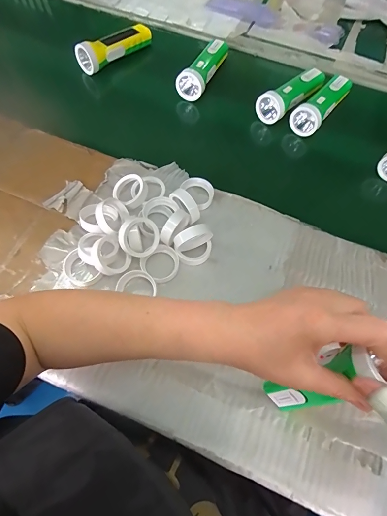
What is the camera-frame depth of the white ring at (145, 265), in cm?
43.0
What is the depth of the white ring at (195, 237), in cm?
42.6
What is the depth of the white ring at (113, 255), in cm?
41.9
